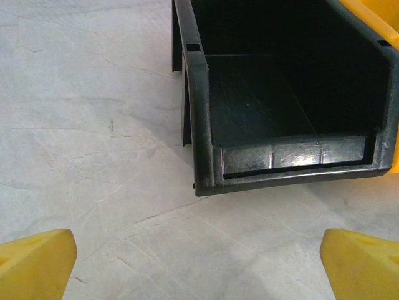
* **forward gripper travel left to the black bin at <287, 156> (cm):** 5.5
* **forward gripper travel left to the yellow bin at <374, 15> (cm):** 11.5
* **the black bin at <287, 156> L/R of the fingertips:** right
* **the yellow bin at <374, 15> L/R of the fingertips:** right
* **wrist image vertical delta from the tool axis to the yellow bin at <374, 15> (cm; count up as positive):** 8.2
